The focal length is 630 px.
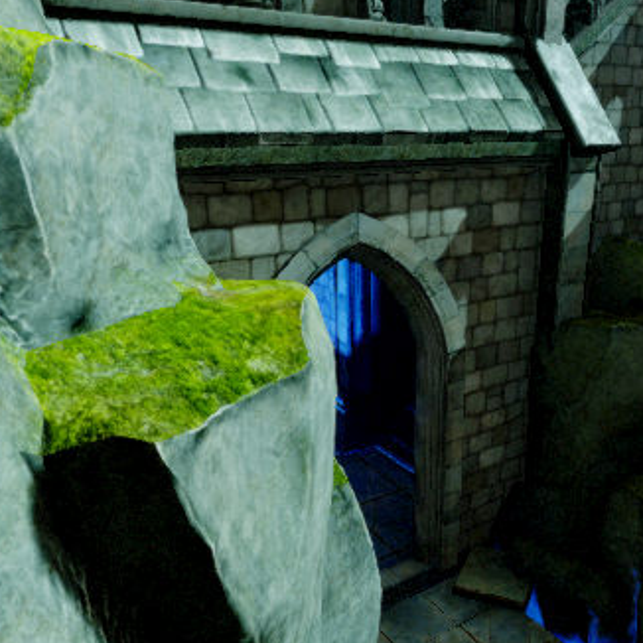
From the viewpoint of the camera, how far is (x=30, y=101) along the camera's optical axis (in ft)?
7.07

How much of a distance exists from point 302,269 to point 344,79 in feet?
6.94

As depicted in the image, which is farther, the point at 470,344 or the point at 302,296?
the point at 470,344

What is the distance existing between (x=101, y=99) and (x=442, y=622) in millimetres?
8104

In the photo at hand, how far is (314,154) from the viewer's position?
659 centimetres

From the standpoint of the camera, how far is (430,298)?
26.0 ft

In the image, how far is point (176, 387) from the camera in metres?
2.18

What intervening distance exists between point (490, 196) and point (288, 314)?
19.8 feet

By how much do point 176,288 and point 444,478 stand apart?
6.84 meters

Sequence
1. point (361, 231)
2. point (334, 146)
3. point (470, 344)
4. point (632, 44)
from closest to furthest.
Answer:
point (334, 146) → point (361, 231) → point (470, 344) → point (632, 44)

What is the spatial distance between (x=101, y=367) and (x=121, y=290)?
43cm

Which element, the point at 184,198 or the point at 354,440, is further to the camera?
the point at 354,440

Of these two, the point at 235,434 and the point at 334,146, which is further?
the point at 334,146

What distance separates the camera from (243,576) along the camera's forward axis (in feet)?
7.24

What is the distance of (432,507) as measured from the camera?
9032mm

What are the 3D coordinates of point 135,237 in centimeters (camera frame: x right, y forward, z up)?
(-76, 269, 34)

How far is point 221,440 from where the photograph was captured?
7.04 ft

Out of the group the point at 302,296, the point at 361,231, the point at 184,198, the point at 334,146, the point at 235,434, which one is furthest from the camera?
the point at 361,231

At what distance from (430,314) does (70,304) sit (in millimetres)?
6233

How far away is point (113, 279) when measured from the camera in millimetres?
2518

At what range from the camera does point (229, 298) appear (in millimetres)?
3085

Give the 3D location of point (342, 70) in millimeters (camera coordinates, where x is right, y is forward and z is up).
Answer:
(254, 7067, 2755)

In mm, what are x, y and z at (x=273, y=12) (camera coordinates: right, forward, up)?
(-477, 6778, 3208)
